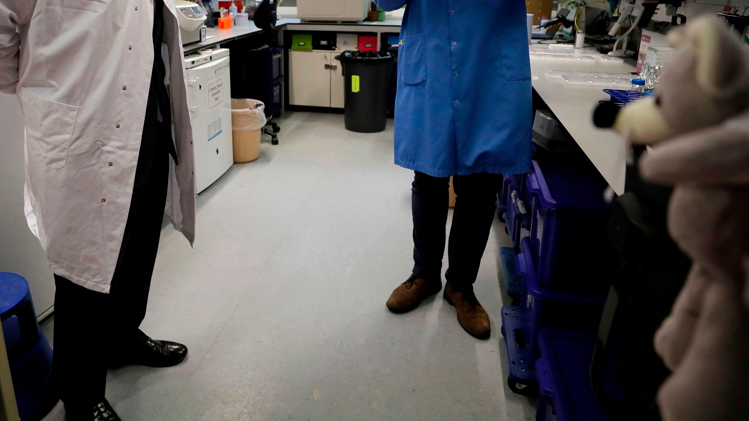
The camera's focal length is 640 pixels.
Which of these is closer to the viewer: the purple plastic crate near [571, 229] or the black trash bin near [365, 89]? The closer one is the purple plastic crate.
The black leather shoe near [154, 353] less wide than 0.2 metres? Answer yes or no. Yes
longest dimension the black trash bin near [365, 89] Roughly 0.54 metres at its longest.
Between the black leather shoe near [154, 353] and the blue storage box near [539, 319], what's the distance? About 1.18 metres, straight-line.
